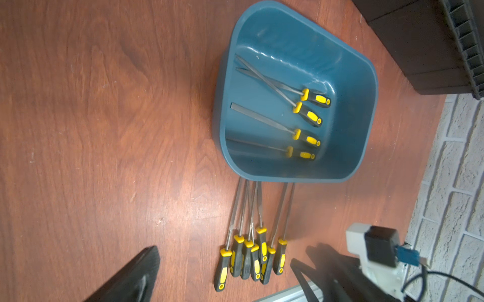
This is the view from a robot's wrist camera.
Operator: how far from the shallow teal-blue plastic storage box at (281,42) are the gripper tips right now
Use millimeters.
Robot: 224
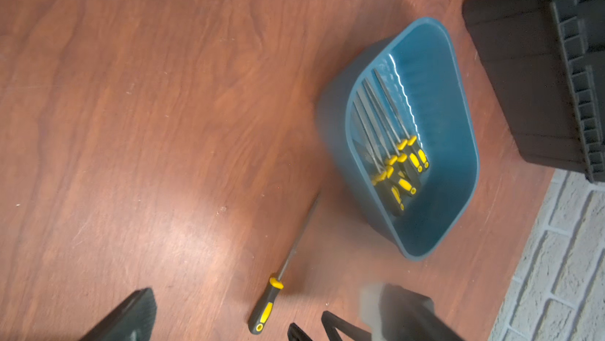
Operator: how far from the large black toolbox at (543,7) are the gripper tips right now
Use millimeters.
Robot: 433
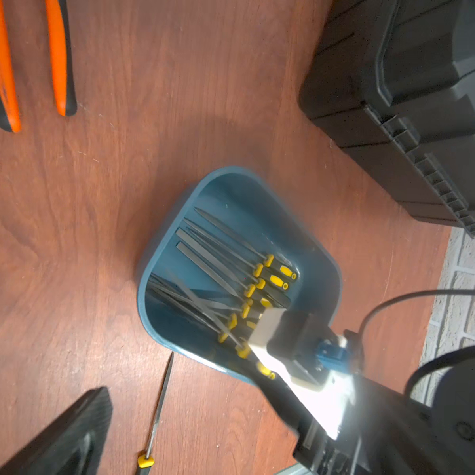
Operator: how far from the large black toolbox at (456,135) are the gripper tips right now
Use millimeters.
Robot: 324
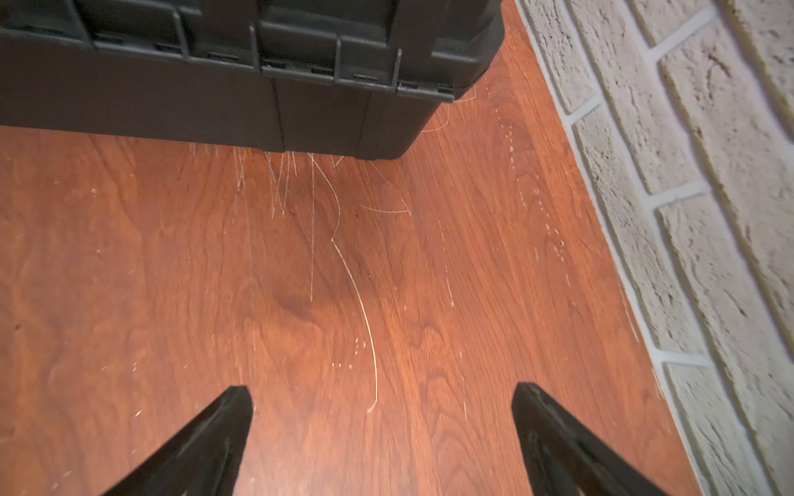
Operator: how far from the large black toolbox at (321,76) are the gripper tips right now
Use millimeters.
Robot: 130
